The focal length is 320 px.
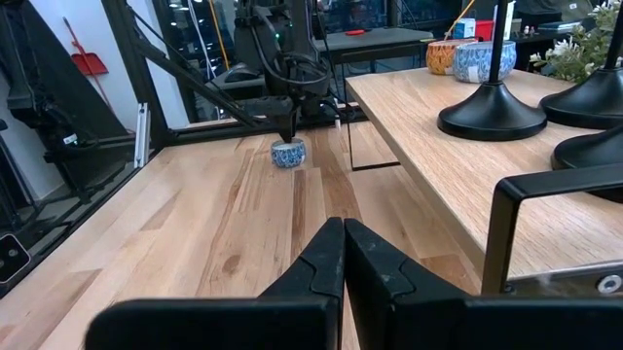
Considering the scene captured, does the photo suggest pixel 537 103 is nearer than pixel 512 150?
No

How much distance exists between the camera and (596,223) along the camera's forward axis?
12.1 centimetres

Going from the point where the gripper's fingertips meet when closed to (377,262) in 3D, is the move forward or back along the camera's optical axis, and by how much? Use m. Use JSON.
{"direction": "back", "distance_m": 0.038}

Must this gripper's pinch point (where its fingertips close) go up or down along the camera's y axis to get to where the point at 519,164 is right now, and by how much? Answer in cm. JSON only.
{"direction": "up", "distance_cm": 2.4}

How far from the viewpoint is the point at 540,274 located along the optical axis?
4.05 inches

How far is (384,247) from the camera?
0.080m

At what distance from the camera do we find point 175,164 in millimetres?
638

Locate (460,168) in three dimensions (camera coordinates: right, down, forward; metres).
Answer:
(0.078, -0.004, 0.173)

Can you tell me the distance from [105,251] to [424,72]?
0.478m

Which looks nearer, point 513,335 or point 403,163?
point 513,335

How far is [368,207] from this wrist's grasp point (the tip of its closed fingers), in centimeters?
31.2

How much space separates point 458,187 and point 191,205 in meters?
0.417

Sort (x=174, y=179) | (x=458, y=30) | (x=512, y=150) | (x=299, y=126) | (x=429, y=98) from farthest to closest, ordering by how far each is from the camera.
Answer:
(x=458, y=30) → (x=299, y=126) → (x=174, y=179) → (x=429, y=98) → (x=512, y=150)

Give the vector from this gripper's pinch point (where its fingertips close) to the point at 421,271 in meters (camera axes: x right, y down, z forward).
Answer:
(0.011, 0.002, -0.042)

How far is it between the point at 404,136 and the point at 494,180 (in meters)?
0.081

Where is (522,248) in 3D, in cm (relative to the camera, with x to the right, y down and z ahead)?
(7.4, 2.6, 11.3)

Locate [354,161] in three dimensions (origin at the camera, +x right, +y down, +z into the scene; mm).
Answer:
(64, -24, 547)

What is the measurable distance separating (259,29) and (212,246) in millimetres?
292

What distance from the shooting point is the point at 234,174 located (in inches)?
22.13

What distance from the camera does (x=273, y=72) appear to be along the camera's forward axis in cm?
46.5

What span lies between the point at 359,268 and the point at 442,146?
0.487 feet

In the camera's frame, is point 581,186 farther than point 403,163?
No

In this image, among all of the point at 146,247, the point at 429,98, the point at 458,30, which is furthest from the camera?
the point at 458,30

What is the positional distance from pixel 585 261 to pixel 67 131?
3.192 ft

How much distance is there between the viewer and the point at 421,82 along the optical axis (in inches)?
14.81

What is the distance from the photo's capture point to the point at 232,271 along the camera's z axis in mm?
335

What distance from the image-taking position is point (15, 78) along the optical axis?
2.183 feet
